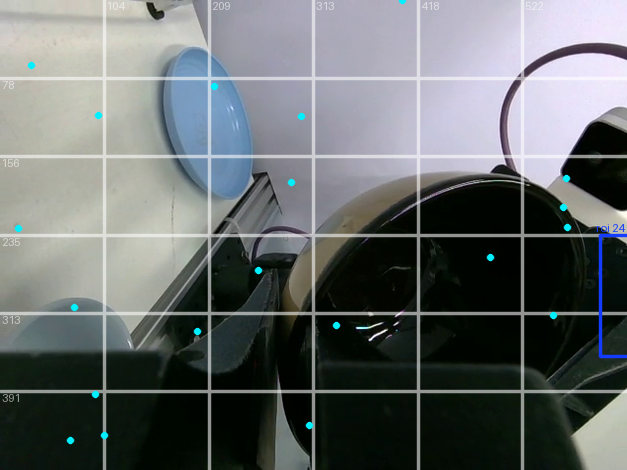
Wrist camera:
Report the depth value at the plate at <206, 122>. 523 millimetres.
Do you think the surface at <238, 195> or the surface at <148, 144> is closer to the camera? The surface at <148, 144>.
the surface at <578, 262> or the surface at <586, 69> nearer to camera The surface at <578, 262>.
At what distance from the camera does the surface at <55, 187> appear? 304 millimetres.
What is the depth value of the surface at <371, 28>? 562 millimetres.
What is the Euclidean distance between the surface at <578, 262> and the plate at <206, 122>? 487 millimetres.
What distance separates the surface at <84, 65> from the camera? 345 millimetres.
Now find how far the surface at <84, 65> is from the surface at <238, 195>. 245 millimetres.
